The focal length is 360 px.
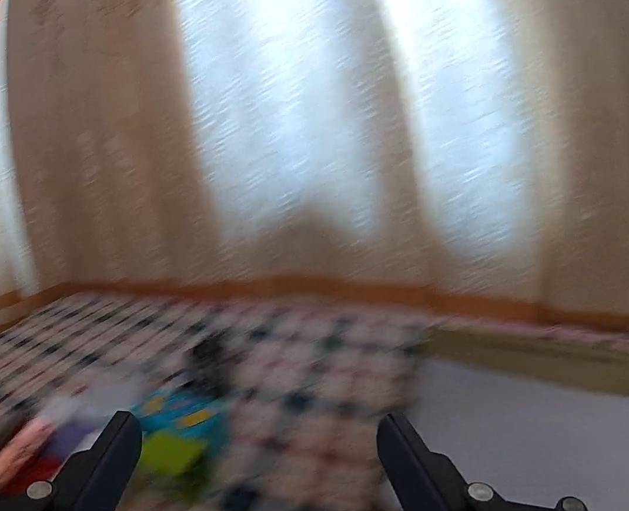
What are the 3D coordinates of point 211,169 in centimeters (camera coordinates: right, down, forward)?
(-12.4, -11.1, 43.0)

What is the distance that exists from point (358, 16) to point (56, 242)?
23.92 inches

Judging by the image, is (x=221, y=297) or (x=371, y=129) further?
(x=221, y=297)

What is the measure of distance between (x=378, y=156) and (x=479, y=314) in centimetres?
22.0

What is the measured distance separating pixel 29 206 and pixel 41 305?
0.21 metres

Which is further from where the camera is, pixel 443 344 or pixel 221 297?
pixel 221 297

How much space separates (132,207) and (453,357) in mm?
472

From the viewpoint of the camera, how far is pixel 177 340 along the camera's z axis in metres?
0.39

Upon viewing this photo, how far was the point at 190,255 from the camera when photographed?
0.49 metres

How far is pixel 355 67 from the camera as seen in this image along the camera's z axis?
1.174ft

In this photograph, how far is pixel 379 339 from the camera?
0.38 metres

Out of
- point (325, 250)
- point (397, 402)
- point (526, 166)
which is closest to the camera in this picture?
point (397, 402)

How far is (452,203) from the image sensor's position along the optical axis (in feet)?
1.26

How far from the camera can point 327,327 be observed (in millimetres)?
407

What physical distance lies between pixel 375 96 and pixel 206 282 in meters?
0.33

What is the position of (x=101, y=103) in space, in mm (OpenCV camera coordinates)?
(-305, -249, 447)

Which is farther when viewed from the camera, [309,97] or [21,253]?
[21,253]

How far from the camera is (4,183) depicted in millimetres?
493

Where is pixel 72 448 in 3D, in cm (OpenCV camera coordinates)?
(-16.4, 12.9, 18.0)

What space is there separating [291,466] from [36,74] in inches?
28.20

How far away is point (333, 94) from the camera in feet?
1.28

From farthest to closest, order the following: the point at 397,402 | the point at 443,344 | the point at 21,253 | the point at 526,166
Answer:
the point at 21,253
the point at 526,166
the point at 443,344
the point at 397,402

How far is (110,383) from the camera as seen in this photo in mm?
258
